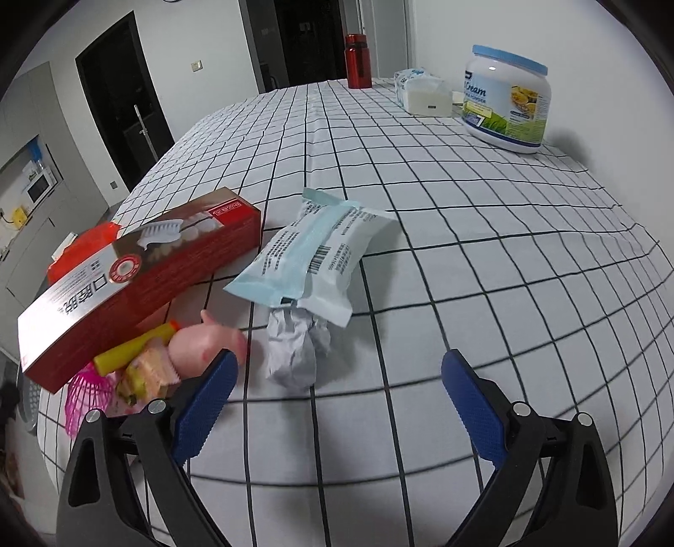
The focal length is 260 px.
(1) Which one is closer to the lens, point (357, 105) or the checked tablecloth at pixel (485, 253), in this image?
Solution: The checked tablecloth at pixel (485, 253)
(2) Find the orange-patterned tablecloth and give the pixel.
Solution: No orange-patterned tablecloth visible
